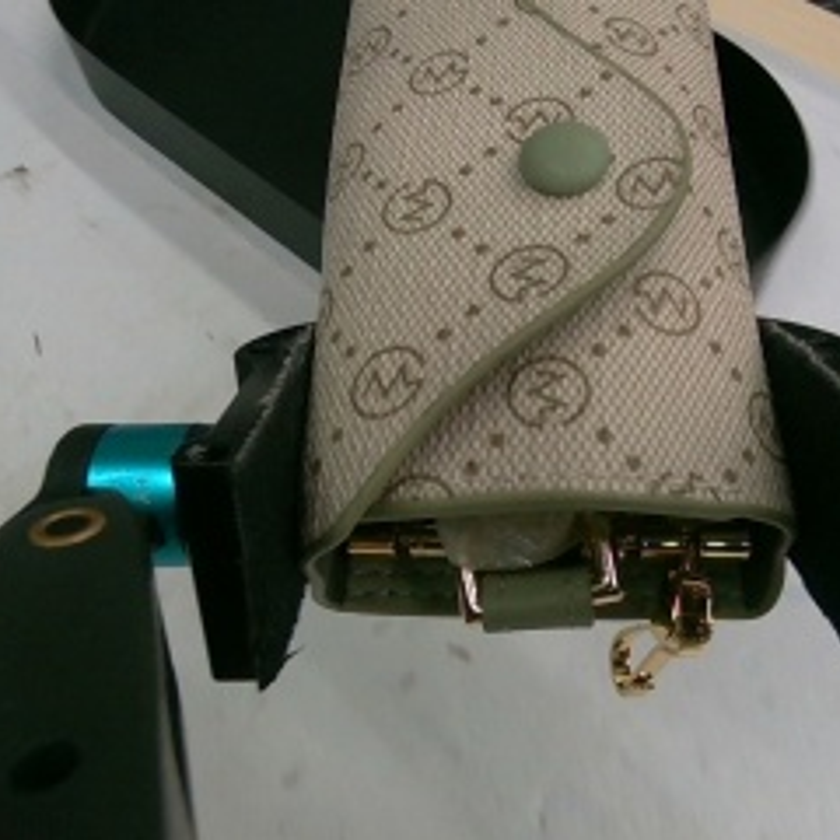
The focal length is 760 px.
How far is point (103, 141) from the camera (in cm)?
27.4
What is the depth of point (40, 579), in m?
0.064
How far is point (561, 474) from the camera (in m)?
0.083
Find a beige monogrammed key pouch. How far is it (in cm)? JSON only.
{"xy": [544, 386], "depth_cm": 8.8}
